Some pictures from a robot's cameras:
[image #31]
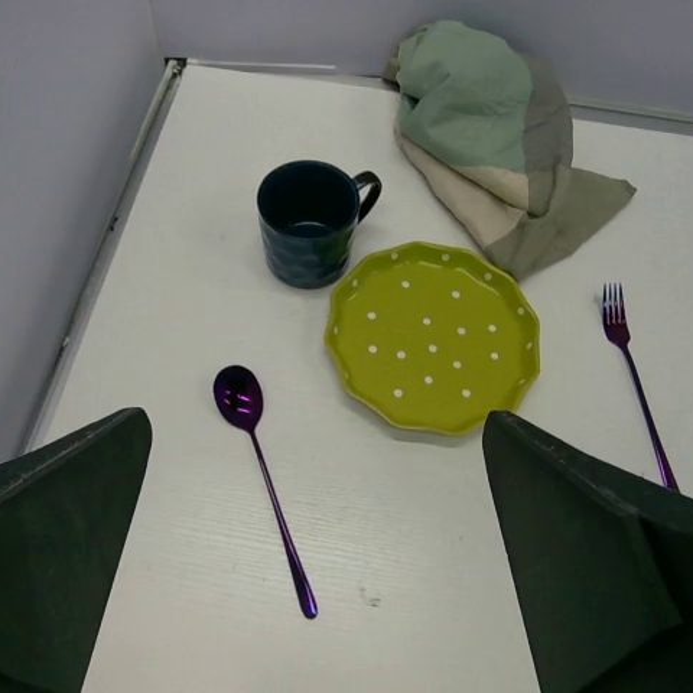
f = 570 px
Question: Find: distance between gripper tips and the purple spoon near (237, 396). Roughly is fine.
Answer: 329 mm

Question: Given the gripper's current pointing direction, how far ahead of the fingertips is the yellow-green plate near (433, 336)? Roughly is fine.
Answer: 258 mm

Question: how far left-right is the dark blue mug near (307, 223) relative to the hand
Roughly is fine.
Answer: Left: 25 mm

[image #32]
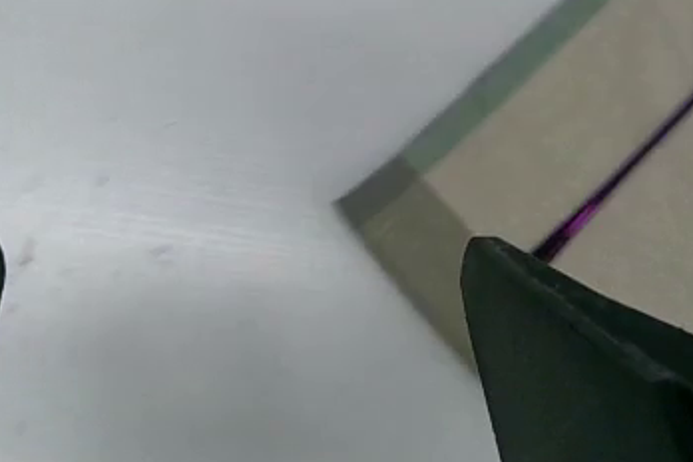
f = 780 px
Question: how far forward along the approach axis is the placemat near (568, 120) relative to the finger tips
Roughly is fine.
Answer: 167 mm

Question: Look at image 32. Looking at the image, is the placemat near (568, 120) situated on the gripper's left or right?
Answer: Right

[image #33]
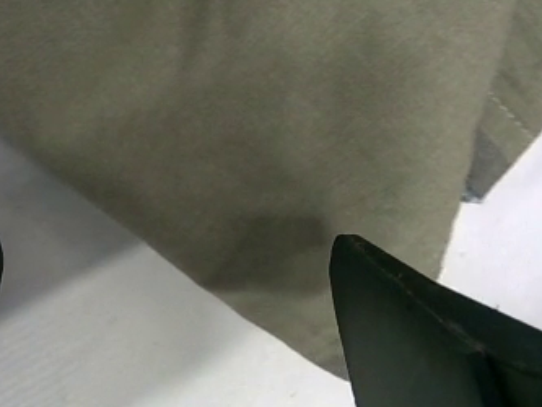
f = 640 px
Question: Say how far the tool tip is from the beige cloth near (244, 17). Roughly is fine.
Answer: 55 mm

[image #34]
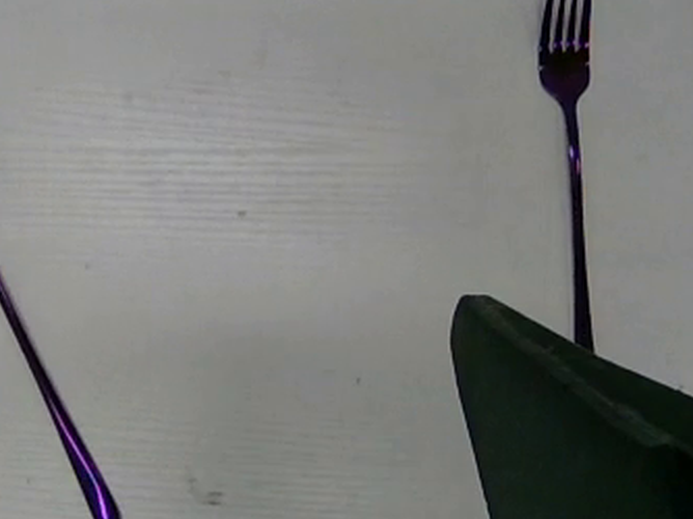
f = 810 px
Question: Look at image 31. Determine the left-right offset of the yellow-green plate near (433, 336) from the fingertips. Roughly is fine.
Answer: Right: 91 mm

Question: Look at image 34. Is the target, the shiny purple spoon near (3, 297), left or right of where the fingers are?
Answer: Left

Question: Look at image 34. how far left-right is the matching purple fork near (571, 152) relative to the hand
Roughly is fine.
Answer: Right: 156 mm

